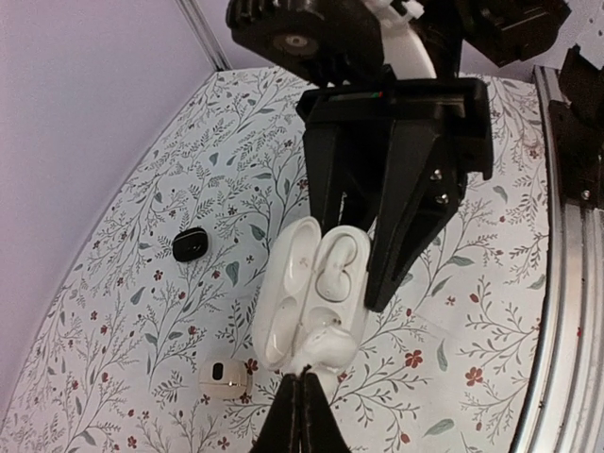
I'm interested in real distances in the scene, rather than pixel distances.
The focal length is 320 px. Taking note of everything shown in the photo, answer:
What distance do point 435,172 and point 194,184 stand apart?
0.445 metres

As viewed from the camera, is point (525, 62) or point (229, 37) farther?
point (229, 37)

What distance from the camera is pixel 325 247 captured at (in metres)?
0.134

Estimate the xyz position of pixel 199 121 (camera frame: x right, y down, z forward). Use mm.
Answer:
(-203, -205, 613)

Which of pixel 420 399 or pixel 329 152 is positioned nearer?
pixel 329 152

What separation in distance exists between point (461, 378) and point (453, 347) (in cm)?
3.2

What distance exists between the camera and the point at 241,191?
0.465m

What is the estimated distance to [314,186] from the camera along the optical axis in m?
0.147

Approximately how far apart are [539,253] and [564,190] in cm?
10.0

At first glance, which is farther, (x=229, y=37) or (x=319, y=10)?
(x=229, y=37)

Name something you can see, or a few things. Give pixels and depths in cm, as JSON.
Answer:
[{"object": "small beige rounded case", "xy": [224, 378], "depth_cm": 29.6}]

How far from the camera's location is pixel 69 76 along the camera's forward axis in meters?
0.447

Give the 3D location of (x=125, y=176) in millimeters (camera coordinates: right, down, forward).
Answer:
(-364, -96, 601)

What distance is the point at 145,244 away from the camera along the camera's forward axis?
0.469 meters

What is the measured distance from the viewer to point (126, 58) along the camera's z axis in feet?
1.778

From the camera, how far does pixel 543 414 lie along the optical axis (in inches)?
7.97

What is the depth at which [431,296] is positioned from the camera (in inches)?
12.00

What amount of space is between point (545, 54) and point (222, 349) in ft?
2.320
